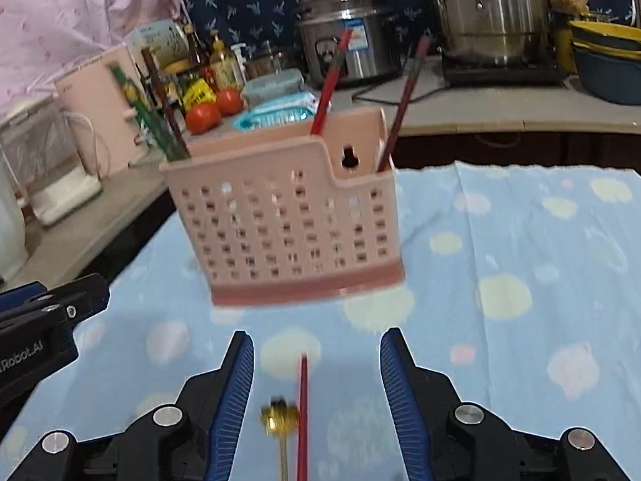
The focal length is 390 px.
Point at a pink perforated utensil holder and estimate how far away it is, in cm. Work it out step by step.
Location: (287, 213)
Endpoints: (187, 231), (395, 193)
Span in pixels = sqrt((395 - 187)^2 + (231 - 193)^2) = 211 px
True span ≈ 17.8 cm
Distance = focal length * true span / span in pixels = 390 * 17.8 / 211 = 32.9 cm
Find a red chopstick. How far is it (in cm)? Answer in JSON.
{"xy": [325, 90], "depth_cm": 30.4}
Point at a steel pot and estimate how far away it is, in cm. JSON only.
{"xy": [357, 8], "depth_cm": 78.9}
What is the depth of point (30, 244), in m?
0.531
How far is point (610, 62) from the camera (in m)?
0.499
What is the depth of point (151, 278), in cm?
42.6
